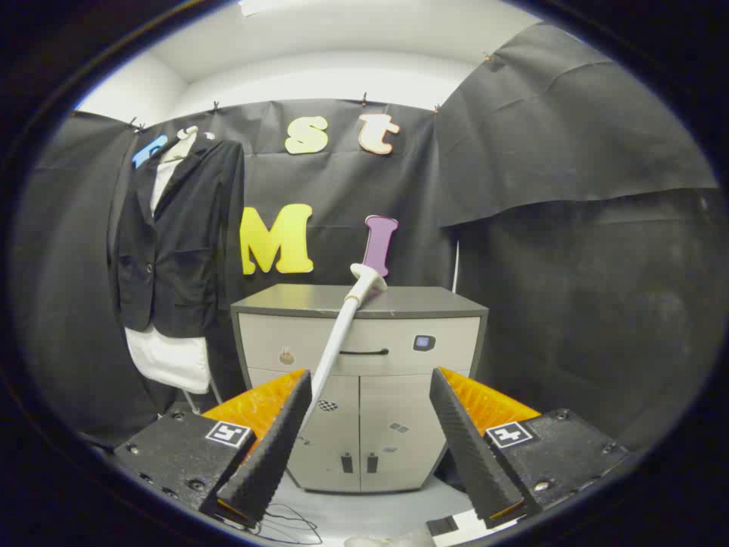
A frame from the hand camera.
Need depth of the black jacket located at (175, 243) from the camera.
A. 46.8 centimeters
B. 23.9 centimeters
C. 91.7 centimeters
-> A.
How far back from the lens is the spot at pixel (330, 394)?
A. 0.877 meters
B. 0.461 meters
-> B.
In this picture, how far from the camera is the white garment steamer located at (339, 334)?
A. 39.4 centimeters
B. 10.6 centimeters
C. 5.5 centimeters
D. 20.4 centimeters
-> A.
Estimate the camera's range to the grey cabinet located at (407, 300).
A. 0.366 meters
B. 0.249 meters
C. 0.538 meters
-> C.
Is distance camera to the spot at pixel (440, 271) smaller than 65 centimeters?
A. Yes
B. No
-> B.
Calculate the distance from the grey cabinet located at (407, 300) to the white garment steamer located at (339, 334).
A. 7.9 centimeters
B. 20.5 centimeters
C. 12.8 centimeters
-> B.
